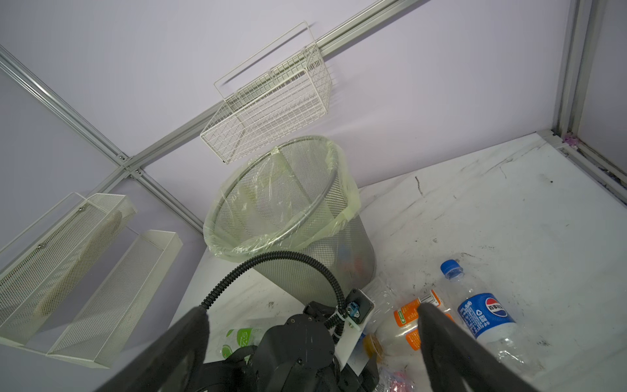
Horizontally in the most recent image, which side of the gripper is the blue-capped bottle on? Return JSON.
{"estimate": "right"}
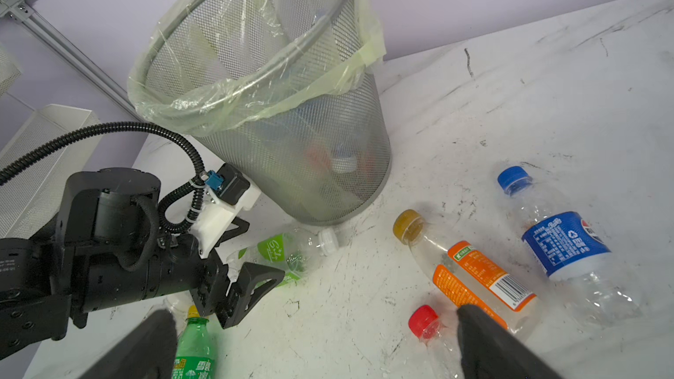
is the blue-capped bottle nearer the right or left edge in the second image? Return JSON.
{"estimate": "right"}
